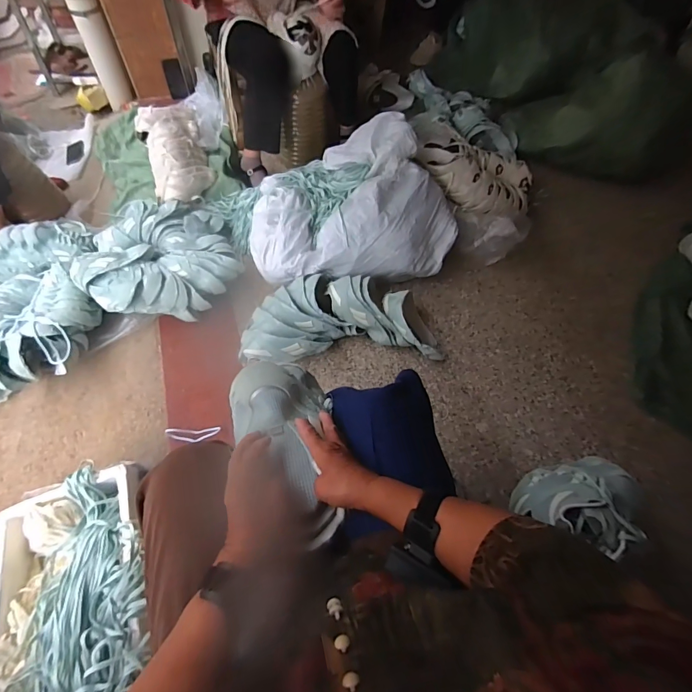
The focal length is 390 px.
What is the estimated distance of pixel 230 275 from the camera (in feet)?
3.573

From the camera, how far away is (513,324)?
3.900ft

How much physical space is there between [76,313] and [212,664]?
98.3 cm

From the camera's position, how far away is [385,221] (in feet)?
3.483

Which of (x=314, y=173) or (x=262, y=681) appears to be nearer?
(x=262, y=681)

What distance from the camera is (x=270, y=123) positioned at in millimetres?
1277

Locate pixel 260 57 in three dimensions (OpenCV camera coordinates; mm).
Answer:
(-277, -933, 1195)

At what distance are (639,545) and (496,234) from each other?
33.13 inches

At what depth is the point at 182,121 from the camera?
141.7 centimetres

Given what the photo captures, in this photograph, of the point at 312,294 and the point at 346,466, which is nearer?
the point at 346,466

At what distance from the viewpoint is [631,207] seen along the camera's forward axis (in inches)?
55.98

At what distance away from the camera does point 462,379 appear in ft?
3.526

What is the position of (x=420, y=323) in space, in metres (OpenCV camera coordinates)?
(0.221, -0.071, 1.158)

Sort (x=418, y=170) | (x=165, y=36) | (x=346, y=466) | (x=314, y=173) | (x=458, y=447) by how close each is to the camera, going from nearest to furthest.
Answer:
(x=346, y=466), (x=458, y=447), (x=418, y=170), (x=314, y=173), (x=165, y=36)

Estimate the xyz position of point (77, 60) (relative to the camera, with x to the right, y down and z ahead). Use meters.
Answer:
(-1.342, -1.435, 1.841)

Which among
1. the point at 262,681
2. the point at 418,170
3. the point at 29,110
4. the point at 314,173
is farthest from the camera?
the point at 29,110

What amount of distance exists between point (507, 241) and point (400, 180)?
0.379 metres

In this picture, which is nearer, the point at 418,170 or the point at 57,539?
the point at 57,539

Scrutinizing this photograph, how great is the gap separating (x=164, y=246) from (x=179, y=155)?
40.8 centimetres

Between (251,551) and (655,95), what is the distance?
1715mm

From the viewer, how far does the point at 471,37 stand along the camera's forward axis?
1.779 metres

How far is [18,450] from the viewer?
1007 mm

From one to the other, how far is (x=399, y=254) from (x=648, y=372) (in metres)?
0.806
